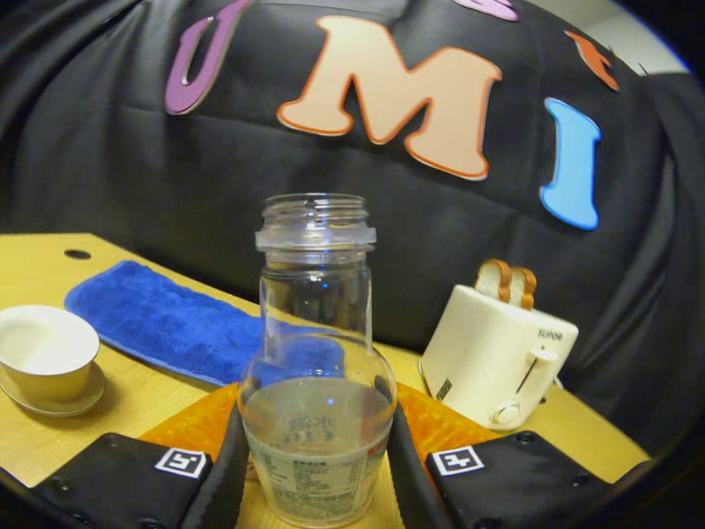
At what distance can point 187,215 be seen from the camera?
0.48m

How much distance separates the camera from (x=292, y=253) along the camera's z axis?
0.09 m

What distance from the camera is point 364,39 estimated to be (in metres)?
0.38

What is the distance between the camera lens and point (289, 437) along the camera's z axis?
7.8cm

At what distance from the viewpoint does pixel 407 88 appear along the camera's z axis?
397 mm

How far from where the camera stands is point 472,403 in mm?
245

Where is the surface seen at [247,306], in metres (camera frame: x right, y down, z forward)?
(-0.182, 0.084, 0.475)

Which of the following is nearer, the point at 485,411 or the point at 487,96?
the point at 485,411

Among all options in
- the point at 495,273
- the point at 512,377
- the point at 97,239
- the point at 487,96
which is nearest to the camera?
the point at 512,377

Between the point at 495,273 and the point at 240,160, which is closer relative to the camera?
the point at 495,273

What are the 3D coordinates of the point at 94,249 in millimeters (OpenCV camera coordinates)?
(-546, -32, 434)

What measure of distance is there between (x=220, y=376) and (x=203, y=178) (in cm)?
40.8

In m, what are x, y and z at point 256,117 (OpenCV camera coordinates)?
(-0.163, -0.294, 0.427)

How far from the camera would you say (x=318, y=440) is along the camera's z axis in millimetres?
78

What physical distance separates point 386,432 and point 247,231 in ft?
1.47

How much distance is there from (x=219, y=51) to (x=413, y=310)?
60.7 centimetres

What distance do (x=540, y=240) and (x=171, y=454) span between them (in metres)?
0.54

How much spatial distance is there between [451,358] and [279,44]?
26.34 inches

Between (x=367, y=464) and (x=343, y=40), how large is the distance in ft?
2.07

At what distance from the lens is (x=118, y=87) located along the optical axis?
0.38m

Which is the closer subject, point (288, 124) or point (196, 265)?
point (288, 124)

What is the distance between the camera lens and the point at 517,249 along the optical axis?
42.7cm

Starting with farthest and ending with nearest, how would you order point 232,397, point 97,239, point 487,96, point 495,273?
point 97,239
point 487,96
point 495,273
point 232,397
